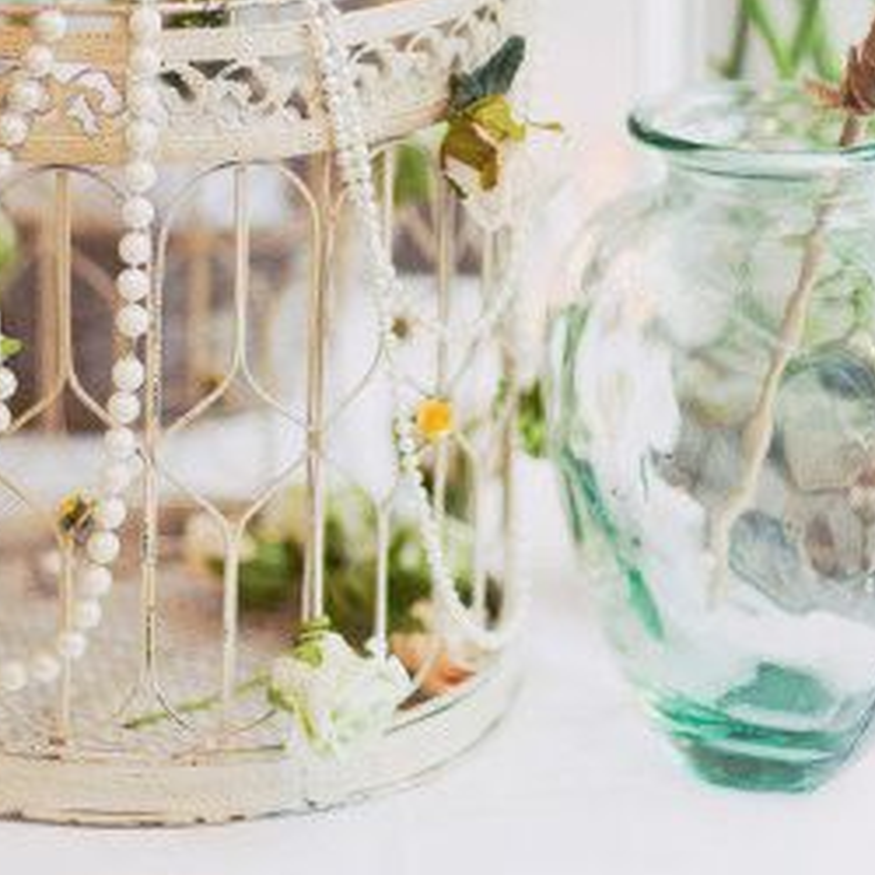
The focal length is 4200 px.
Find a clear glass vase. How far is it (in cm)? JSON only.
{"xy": [775, 428], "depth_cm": 110.8}
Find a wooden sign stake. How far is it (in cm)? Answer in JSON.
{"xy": [859, 103], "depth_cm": 112.1}
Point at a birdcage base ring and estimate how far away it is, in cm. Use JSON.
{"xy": [110, 771], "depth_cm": 113.1}
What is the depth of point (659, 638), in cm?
113.7
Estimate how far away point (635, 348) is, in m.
1.130
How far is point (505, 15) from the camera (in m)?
1.185
